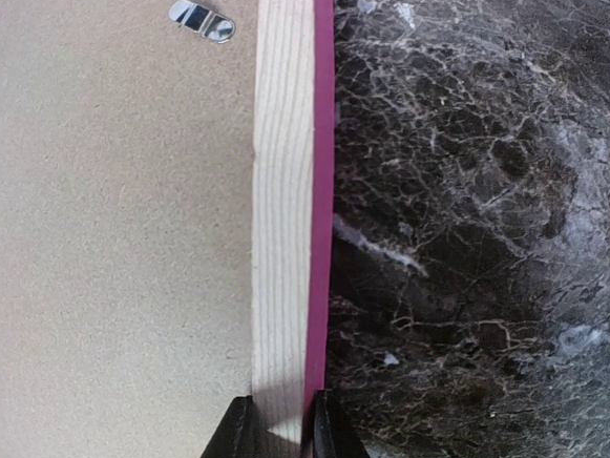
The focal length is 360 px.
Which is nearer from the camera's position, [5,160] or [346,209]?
[346,209]

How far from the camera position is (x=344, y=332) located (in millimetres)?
98

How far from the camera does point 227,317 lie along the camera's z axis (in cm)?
10.1

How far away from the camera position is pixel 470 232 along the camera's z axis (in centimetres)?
8.5

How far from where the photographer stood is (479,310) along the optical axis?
8.6 centimetres

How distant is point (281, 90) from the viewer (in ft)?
0.256

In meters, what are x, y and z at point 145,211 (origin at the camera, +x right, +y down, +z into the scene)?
(-0.050, -0.005, 0.104)

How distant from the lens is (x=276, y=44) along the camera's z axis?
0.078 metres

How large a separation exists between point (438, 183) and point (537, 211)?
0.090ft

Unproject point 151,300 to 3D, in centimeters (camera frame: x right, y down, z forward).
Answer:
(-4.9, 2.3, 10.6)

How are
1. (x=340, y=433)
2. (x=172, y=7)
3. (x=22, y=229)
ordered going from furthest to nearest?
(x=22, y=229), (x=172, y=7), (x=340, y=433)

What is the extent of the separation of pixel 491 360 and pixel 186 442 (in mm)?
106

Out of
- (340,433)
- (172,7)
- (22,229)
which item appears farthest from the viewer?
(22,229)

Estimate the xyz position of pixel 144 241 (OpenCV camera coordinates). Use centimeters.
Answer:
(-5.0, 0.4, 10.5)

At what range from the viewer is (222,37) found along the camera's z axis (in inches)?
3.69

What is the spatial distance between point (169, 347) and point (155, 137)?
6.7cm

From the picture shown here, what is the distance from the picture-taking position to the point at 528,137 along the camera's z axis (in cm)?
7.8

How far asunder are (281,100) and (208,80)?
0.032 metres

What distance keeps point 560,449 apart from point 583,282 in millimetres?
54

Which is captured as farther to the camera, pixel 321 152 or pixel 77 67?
pixel 77 67

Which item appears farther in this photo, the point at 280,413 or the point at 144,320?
the point at 144,320

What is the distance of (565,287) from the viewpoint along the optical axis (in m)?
0.077

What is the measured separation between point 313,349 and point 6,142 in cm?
16.7
